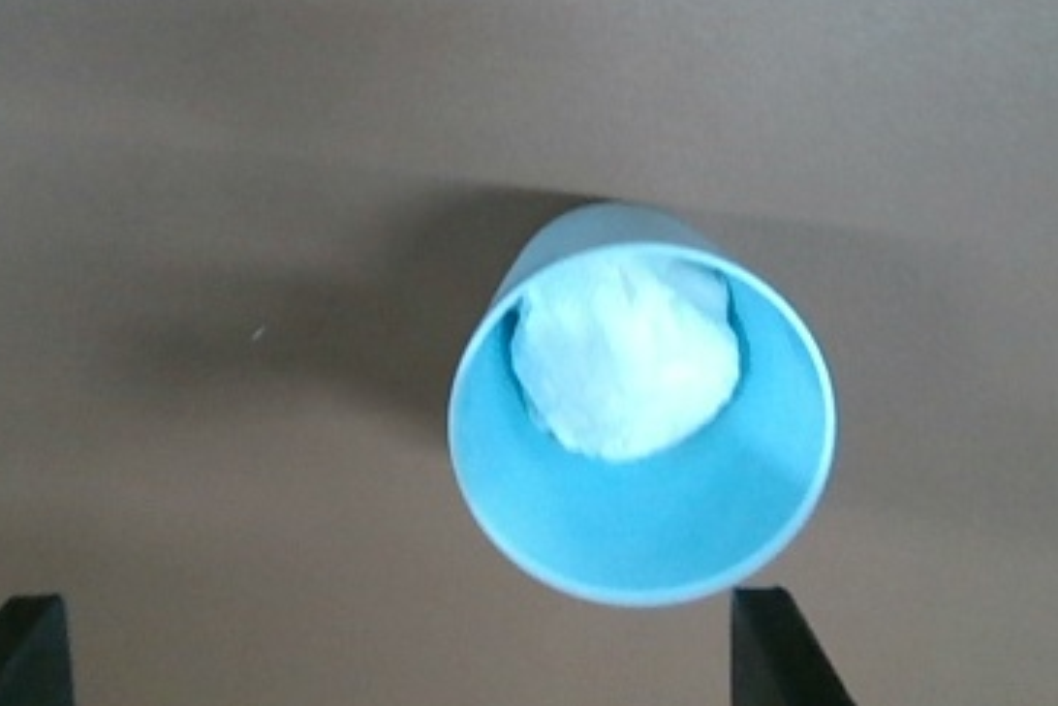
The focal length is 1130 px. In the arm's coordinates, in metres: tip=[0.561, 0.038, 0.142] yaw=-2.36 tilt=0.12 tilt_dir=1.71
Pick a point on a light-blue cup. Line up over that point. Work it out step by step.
Light-blue cup: pixel (681, 524)
Spot straight below the gripper: (448, 405)
Error right in the picture ≈ 0.050 m
Error up in the picture ≈ -0.029 m
Picture right, in the arm's axes = (cos(yaw), sin(yaw)) = (cos(-2.36), sin(-2.36)) = (-0.710, -0.704)
Picture up, in the arm's axes = (-sin(yaw), cos(yaw)) = (0.704, -0.710)
Move = error right * picture right + error up * picture up = 0.050 * (-0.710, -0.704) + (-0.029) * (0.704, -0.710) = (-0.056, -0.015) m
Goal = tip + move = (0.561, 0.038) + (-0.056, -0.015) = (0.505, 0.023) m
Length of the move = sqrt((-0.056)^2 + (-0.015)^2) = 0.058 m
Lined up before the move (within 0.02 m)? 0.058 >= 0.02, so no
